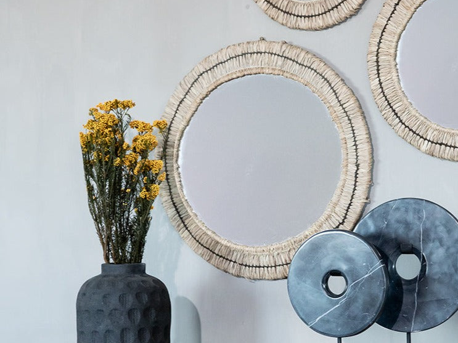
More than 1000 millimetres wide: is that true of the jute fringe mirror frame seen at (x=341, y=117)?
nope
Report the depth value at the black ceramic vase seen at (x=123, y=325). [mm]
roughly 2499 millimetres
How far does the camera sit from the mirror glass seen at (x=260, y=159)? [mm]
roughly 2769 millimetres
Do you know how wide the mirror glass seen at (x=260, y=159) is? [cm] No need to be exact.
roughly 42 centimetres
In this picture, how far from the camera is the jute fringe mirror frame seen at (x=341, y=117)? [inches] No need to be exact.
roughly 106 inches
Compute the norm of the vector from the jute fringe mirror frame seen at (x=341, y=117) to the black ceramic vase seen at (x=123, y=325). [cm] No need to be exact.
roughly 74 centimetres
